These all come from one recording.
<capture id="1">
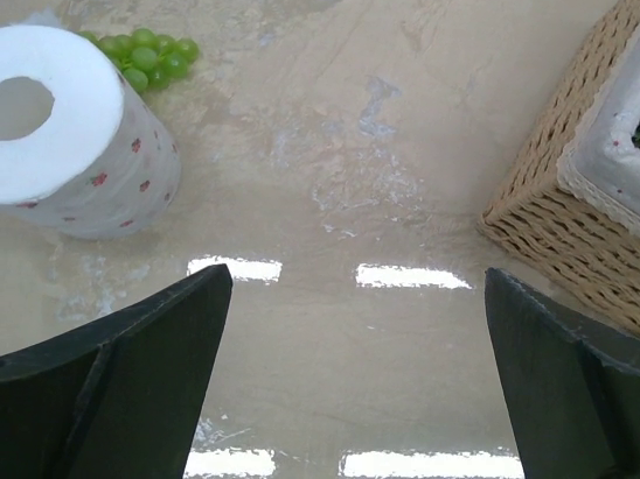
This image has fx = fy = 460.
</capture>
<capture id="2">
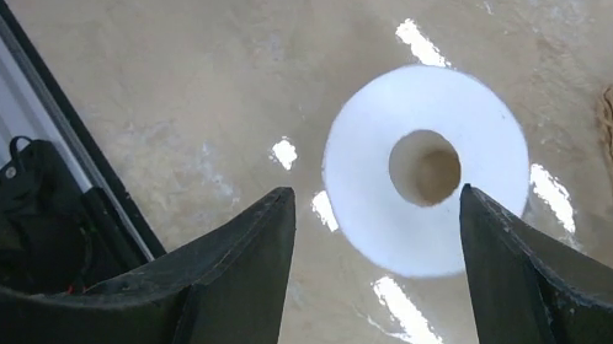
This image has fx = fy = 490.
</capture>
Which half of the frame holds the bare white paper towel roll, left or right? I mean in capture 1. Left.
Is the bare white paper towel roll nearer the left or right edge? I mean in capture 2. Right.
